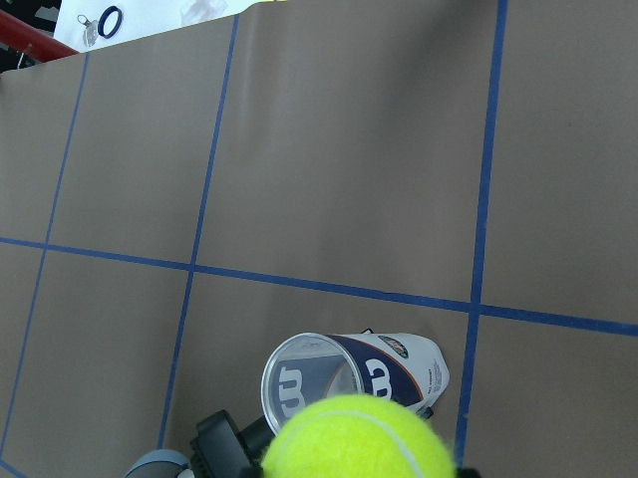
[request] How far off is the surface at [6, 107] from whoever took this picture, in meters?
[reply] 1.090 m.
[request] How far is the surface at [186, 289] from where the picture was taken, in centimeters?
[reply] 67.2 cm.
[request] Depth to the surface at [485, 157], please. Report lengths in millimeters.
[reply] 480 mm.
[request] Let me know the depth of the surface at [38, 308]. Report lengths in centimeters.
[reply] 86.7 cm.
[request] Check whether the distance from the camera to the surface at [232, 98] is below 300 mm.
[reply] Nope.
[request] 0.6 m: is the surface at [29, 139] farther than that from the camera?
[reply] Yep.
